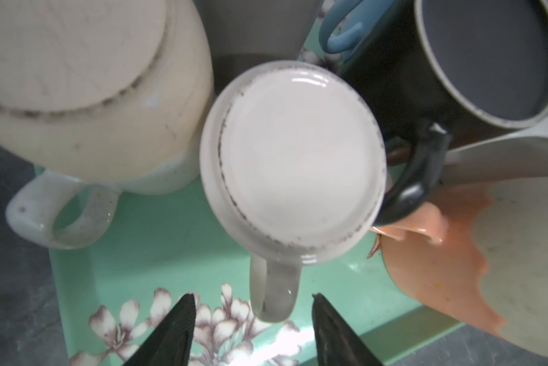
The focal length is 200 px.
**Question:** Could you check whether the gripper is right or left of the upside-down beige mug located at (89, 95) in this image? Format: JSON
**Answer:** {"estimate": "right"}

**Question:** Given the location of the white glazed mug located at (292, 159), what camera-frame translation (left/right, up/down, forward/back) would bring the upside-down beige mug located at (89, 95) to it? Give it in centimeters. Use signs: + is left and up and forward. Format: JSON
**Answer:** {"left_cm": -6.1, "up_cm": -1.4, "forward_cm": 2.1}

